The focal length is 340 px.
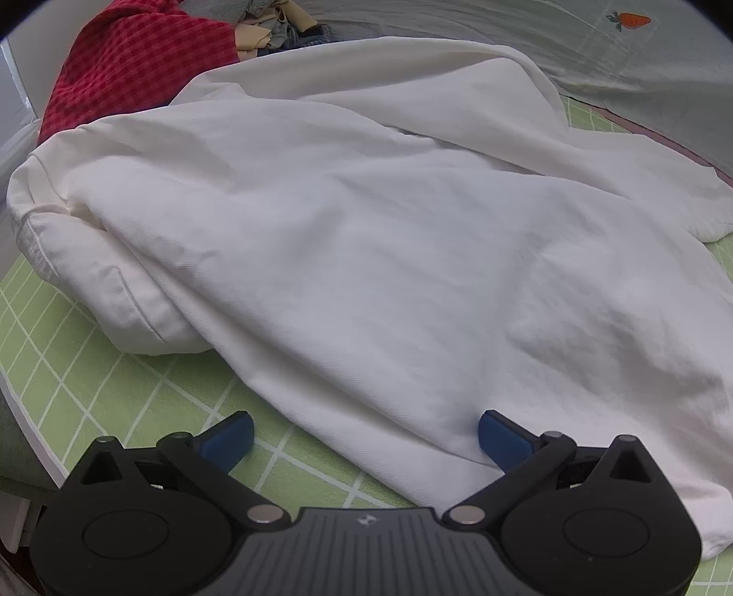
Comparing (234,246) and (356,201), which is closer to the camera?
(234,246)

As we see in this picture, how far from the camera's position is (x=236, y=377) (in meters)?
0.160

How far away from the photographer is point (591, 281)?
14.3cm

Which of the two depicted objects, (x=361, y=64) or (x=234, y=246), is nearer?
(x=234, y=246)

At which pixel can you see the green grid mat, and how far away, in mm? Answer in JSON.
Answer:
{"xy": [115, 394], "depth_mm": 152}

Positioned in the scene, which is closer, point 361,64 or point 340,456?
point 340,456

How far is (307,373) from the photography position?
0.466 ft

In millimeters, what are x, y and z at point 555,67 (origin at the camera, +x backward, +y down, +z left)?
(-361, -428, -304)

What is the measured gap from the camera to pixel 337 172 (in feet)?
0.588

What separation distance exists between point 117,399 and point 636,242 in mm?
327

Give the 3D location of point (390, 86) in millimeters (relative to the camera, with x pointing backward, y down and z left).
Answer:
(-235, -208, -19)

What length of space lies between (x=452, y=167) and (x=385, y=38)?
158mm

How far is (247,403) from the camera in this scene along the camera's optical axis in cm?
15.4

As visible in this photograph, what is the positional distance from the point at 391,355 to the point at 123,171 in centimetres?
19.7

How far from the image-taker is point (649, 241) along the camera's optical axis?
0.524 ft

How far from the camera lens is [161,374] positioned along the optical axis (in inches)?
6.27

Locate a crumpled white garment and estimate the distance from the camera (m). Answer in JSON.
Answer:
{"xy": [367, 252], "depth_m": 0.154}

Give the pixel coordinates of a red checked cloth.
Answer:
(138, 60)

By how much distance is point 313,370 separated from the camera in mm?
135
